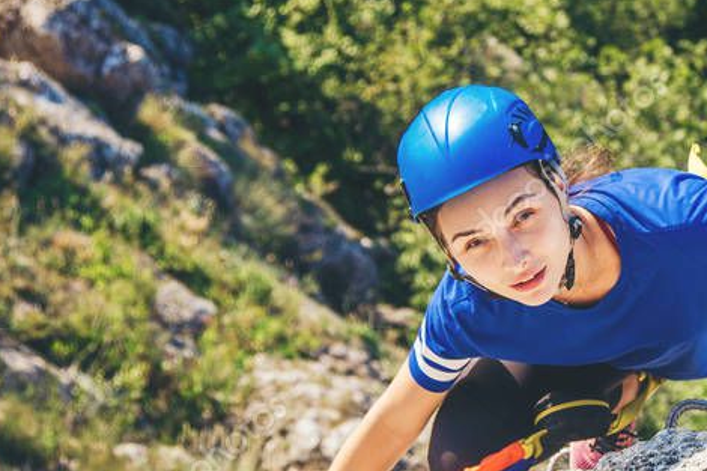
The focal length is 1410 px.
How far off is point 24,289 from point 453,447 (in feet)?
20.5

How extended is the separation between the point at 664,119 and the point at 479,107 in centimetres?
1128

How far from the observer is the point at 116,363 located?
966 cm

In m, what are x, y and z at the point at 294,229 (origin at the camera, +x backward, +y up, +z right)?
(-13.03, 0.06, -0.54)

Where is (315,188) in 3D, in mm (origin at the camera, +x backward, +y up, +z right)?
(-15441, 507, -410)

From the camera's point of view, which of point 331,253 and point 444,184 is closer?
point 444,184

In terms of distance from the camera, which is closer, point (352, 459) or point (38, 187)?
point (352, 459)

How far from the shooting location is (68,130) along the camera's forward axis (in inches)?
457

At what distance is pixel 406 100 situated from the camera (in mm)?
15480

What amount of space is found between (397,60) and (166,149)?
382 cm

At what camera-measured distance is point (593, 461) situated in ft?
11.8

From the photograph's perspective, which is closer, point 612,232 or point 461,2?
point 612,232

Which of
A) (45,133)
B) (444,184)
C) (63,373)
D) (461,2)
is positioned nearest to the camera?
(444,184)

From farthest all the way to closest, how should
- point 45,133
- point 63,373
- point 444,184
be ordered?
point 45,133 → point 63,373 → point 444,184

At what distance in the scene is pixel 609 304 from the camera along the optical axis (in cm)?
371

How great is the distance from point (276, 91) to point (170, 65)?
162 cm

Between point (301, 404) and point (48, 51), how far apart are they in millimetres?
4268

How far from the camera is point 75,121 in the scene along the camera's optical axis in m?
11.8

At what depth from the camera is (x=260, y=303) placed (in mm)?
11207

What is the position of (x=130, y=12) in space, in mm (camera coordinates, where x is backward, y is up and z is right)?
(-16103, 2494, -2485)

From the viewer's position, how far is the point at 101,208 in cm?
1110

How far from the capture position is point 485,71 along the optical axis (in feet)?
49.1

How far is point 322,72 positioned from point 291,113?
2.19 feet
